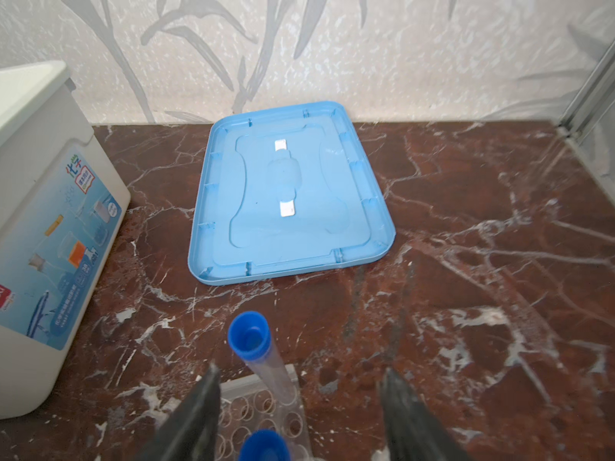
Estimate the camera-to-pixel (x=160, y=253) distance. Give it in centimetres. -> 33.1
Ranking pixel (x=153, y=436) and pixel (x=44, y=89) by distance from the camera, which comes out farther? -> pixel (x=44, y=89)
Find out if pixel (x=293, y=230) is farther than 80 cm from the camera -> No
